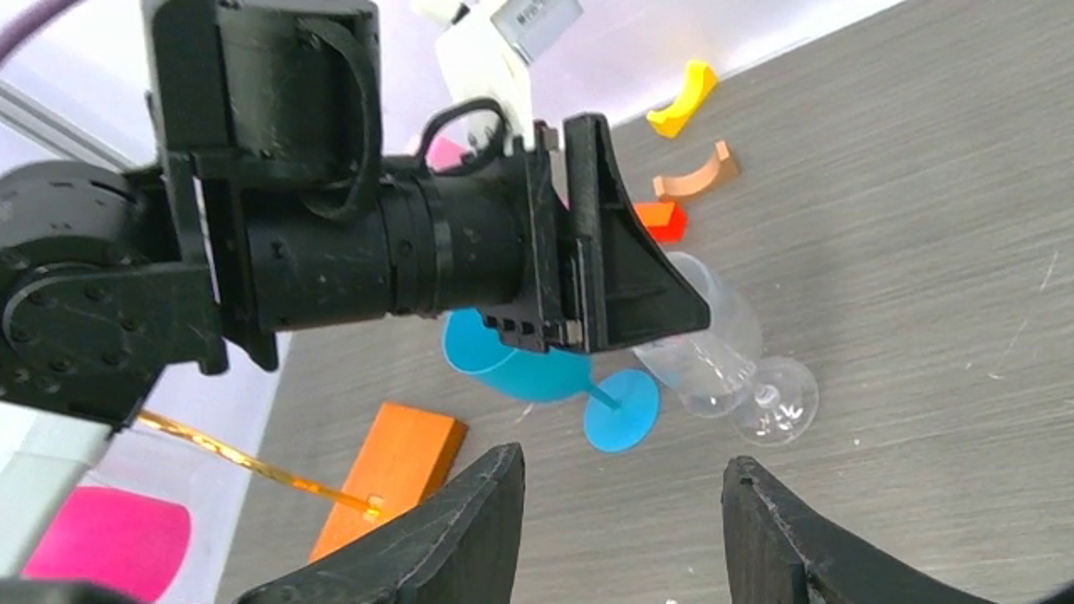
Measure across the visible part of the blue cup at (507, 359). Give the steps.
Physical size ≈ 10.9 cm
Edge pixels: (443, 332), (585, 392)
Size in pixels = √((585 - 443)² + (392 - 332)²) = 154 px
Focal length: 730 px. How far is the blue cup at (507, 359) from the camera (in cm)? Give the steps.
Distance from the camera = focal length × physical size / size in pixels = 730 × 10.9 / 154 = 51.7 cm
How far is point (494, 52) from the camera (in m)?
0.290
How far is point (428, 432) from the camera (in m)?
0.699
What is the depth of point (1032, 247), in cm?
48.1
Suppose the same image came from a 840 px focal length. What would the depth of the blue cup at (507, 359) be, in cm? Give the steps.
Distance from the camera = focal length × physical size / size in pixels = 840 × 10.9 / 154 = 59.5 cm
